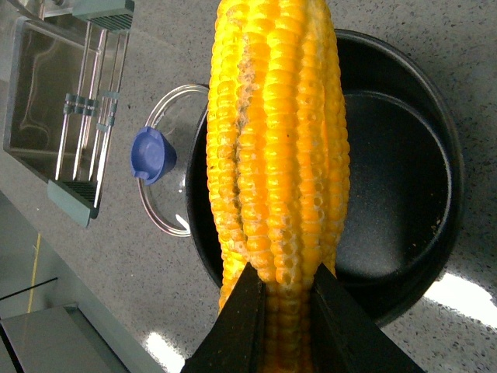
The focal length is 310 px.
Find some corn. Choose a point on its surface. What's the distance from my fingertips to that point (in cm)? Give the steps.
Where the fingertips would meet: at (273, 259), depth: about 10.0 cm
Corn: at (278, 159), depth: about 8.3 cm
Ahead = object depth - fingertip depth = 8.3 - 10.0 = -1.7 cm
Right of the fingertips: about 0.0 cm
Down from the fingertips: about -3.1 cm
Total distance = sqrt(ahead^2 + right^2 + down^2) = sqrt((-1.7)^2 + 0.0^2 + (-3.1)^2) = 3.5 cm
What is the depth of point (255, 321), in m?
0.069
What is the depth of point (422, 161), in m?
0.198
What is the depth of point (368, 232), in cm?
21.8
